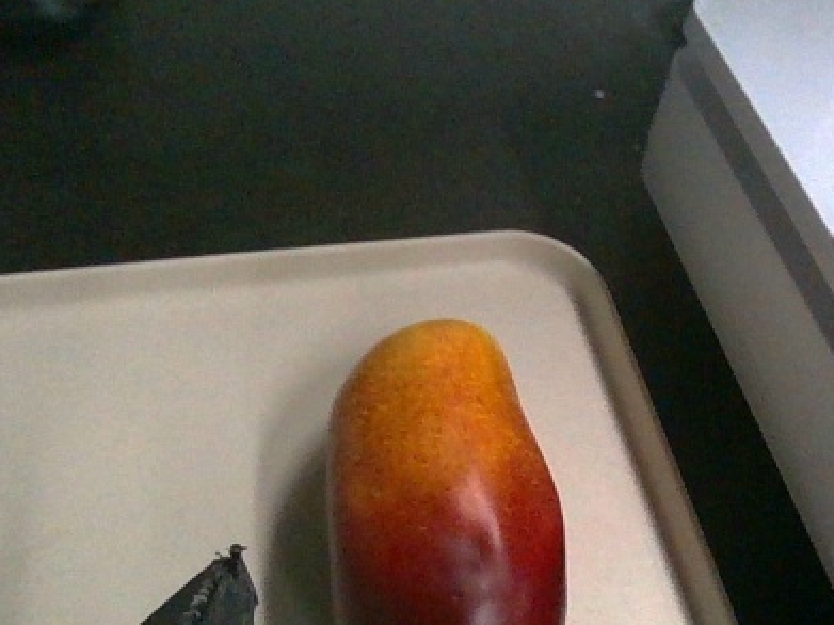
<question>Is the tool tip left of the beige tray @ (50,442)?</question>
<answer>no</answer>
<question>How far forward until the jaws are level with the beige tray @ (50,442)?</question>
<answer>14.5cm</answer>
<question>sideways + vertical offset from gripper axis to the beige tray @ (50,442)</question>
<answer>left by 15.4cm / down by 7.4cm</answer>
